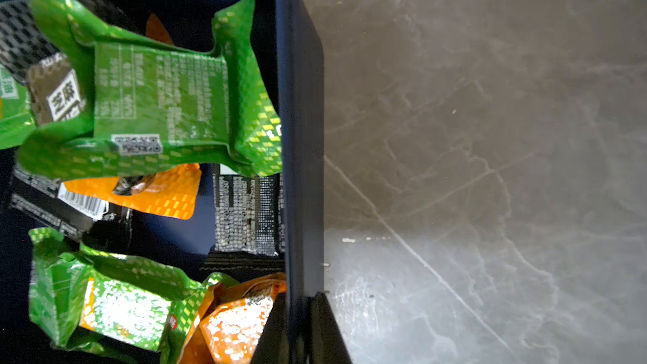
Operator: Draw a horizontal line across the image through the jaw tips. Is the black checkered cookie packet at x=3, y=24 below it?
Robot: No.
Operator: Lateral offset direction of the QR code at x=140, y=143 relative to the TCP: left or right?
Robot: left
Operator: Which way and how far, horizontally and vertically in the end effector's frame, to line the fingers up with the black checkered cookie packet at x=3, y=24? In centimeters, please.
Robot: left by 11.3; up by 8.7
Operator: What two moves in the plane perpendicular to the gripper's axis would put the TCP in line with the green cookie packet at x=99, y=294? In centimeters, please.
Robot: left by 9.9; down by 2.8
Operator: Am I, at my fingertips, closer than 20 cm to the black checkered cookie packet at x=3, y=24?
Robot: Yes.
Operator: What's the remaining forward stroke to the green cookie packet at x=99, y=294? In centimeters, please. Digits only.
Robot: 2.5
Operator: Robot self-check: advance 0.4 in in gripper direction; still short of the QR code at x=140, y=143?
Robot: Yes.
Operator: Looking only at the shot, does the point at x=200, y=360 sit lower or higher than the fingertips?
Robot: Lower.
